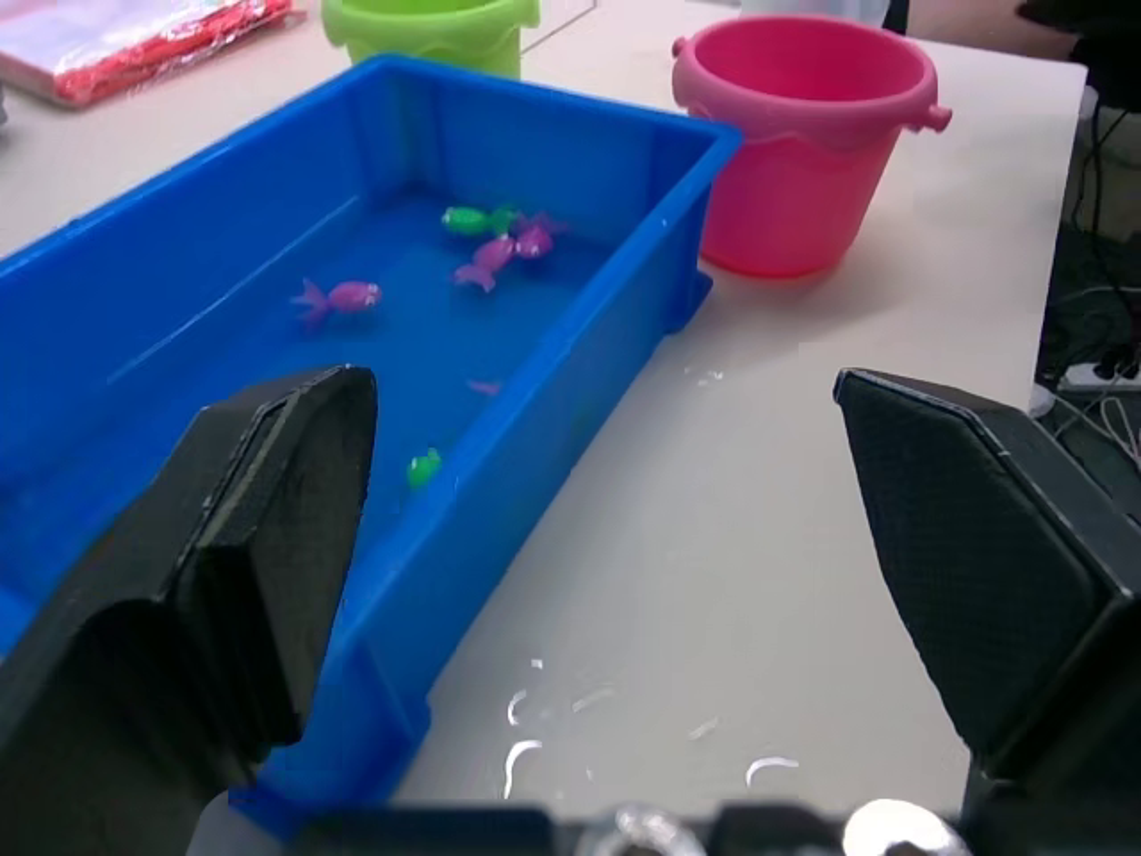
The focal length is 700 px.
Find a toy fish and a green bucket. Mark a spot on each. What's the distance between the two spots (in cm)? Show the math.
Toy fish: at (460, 222), depth ≈ 34.9 cm
Green bucket: at (473, 34), depth ≈ 34.7 cm
Difference in the image plane ≈ 9.5 cm
Depth difference = 34.9 - 34.7 = 0.2 cm
Total distance = √(difference in the image plane² + depth difference²) = √(9.5² + 0.2²) = 9.5 cm
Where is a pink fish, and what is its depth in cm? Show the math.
Pixel: (353, 295)
Edge pixels: (291, 301), (375, 304)
Size in pixels = √((375 - 291)² + (304 - 301)²) = 84 px
Actual size ≈ 3.9 cm
Depth = focal length · actual size / size in pixels = 700 · 3.9 / 84 = 32.5 cm
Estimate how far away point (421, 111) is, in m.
0.349
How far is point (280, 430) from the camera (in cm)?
6.8
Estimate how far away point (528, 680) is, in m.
0.214
